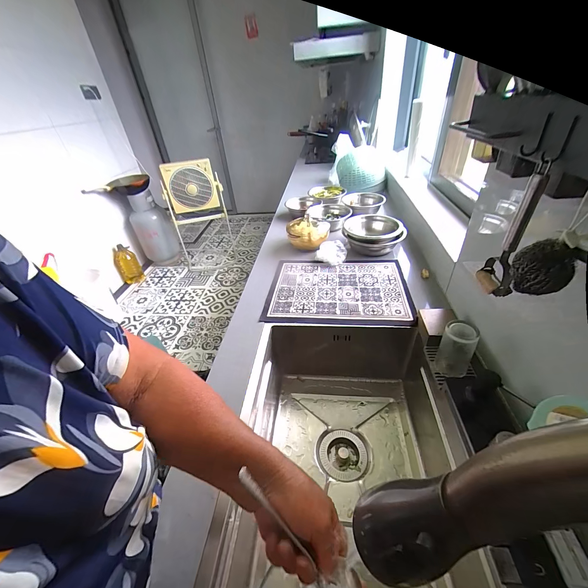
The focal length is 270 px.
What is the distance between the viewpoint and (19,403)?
0.162m

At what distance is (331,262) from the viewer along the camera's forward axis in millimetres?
898

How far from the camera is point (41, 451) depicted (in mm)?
158

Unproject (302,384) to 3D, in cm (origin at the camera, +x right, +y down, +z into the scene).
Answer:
(2.4, 25.5, 76.6)

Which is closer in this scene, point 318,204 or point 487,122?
point 487,122

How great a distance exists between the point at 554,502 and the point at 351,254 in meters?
0.895

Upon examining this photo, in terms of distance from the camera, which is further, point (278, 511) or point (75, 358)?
point (278, 511)

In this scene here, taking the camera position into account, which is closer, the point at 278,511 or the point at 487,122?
the point at 278,511

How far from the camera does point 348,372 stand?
34.28 inches

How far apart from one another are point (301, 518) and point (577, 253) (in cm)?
38.2

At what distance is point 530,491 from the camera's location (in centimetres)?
9.3

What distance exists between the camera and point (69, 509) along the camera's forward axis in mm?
170

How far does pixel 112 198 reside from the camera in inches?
86.09

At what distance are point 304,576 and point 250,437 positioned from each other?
13.6 cm

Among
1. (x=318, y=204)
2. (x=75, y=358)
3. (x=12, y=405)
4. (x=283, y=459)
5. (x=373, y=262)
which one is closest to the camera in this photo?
(x=12, y=405)

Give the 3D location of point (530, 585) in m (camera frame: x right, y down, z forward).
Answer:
(0.249, 0.307, 0.285)

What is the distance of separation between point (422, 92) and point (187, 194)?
6.001 ft

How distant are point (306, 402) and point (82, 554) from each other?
579 mm

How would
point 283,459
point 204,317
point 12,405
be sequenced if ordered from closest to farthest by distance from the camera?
point 12,405 → point 283,459 → point 204,317

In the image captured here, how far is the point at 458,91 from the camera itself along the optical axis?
2.911 ft

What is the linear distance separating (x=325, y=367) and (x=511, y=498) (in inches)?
31.75

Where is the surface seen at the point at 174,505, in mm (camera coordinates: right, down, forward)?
(-183, 325, 416)

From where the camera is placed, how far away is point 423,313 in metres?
0.624
